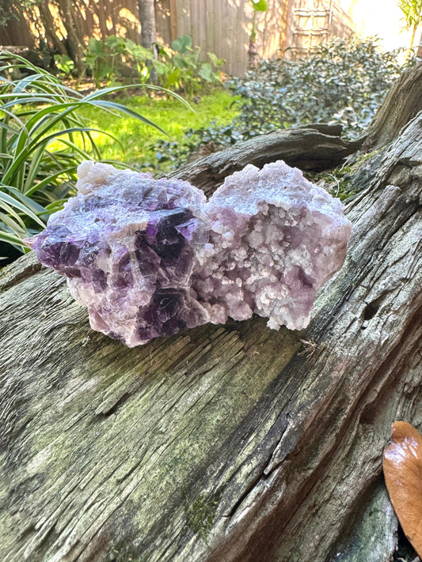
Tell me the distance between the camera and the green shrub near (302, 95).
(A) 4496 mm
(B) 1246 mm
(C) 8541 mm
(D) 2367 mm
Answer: (D) 2367 mm
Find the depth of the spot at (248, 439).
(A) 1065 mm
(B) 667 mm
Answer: (A) 1065 mm
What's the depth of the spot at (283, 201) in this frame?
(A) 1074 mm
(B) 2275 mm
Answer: (A) 1074 mm
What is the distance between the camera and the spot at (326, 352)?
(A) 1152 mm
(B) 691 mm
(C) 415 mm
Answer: (A) 1152 mm
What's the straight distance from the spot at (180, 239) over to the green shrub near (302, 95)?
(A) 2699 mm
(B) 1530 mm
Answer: (B) 1530 mm
